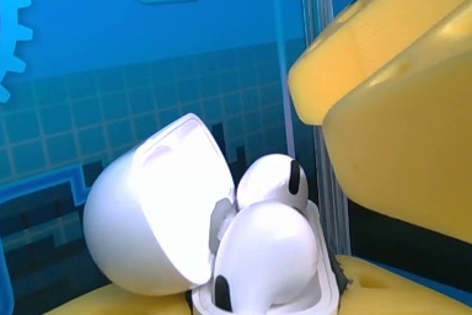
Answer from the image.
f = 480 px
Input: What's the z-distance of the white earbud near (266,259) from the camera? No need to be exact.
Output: The white earbud near (266,259) sits 0.07 metres from the camera.
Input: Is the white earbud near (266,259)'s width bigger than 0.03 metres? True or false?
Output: false
